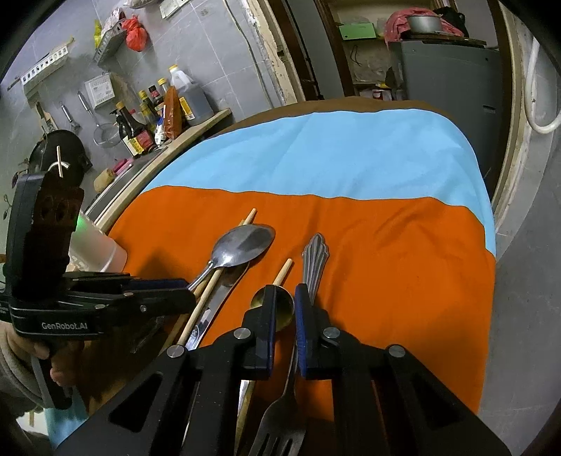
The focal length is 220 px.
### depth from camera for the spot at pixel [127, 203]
16.7 in

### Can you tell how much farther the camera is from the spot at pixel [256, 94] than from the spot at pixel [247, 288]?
16.8 in

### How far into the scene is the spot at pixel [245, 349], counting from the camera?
2.8 in

